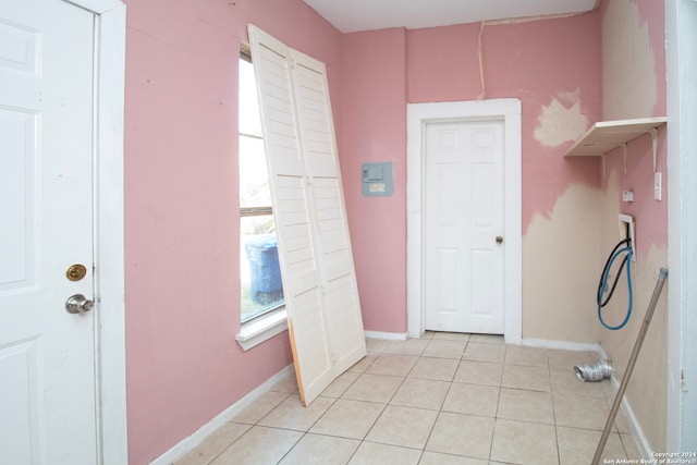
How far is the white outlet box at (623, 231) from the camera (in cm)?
270.7
